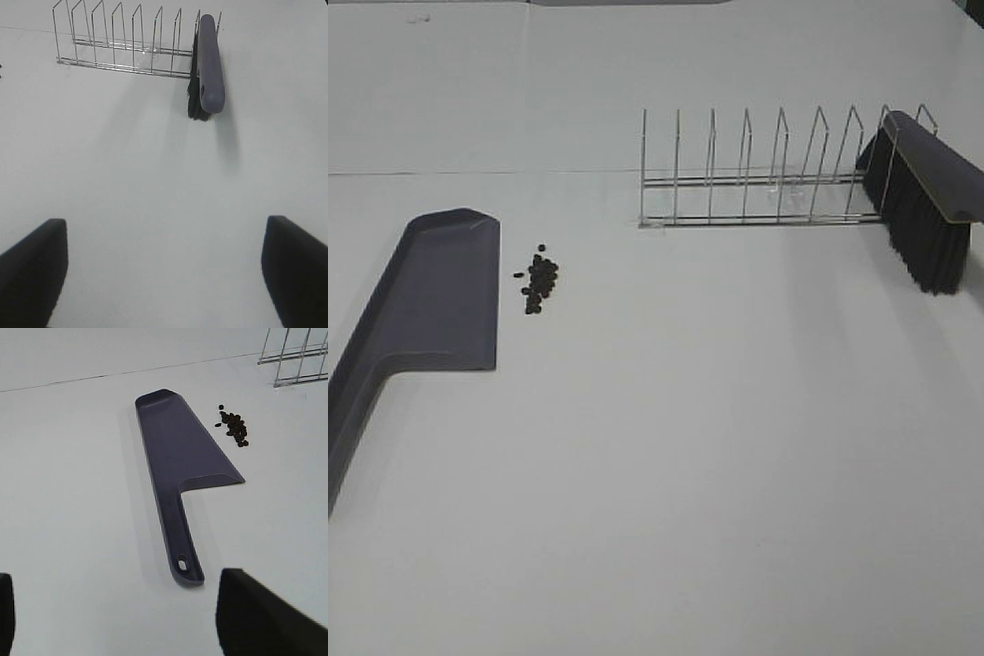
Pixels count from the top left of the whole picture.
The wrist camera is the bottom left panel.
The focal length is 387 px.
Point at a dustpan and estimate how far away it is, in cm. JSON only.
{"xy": [178, 458], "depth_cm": 49.0}
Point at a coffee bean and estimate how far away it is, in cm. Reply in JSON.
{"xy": [232, 427], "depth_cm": 51.9}
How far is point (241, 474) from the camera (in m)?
0.467
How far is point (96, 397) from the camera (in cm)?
59.1
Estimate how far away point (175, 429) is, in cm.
52.5
